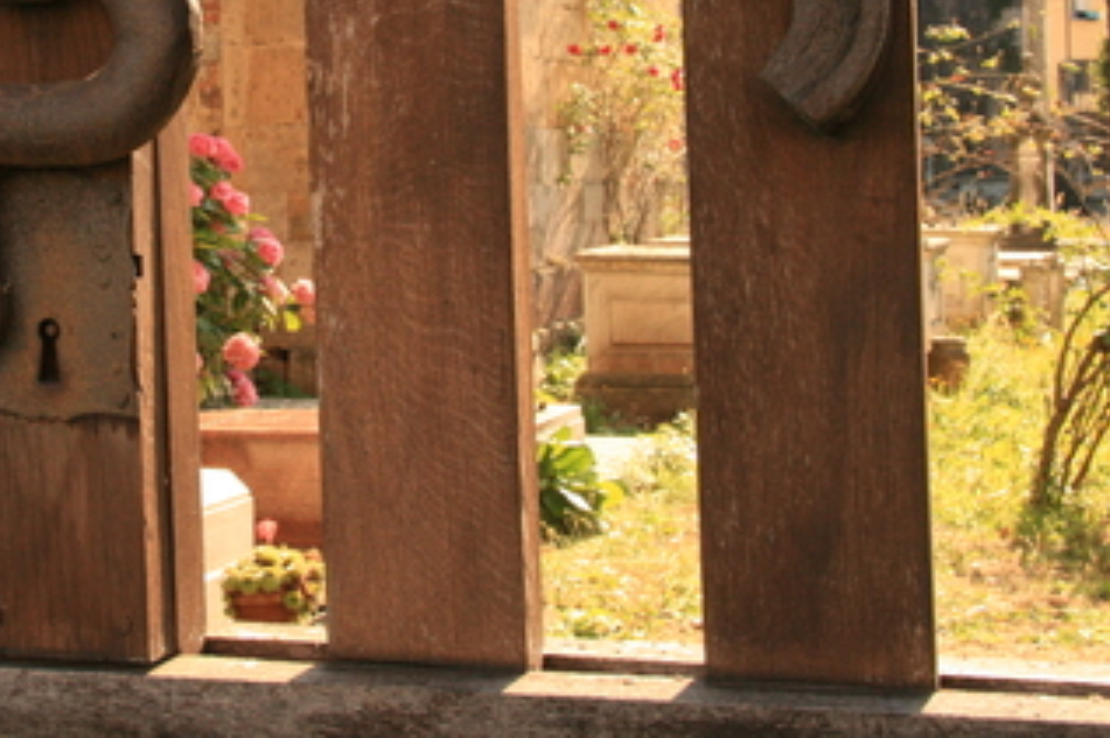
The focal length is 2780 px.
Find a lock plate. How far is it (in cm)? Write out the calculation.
Location: (61, 295)
Edges: (54, 417), (71, 169)
Size in the image = sqrt((71 - 54)^2 + (417 - 169)^2) = 249 px
Real size ≈ 9.9 cm
Distance = focal length * real size / size in the image = 2780 * 9.9 / 249 = 110.5 cm
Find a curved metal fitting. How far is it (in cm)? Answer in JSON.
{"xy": [50, 106], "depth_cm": 107.4}
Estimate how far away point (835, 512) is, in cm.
102.7
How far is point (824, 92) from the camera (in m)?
0.996
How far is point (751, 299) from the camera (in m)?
1.030
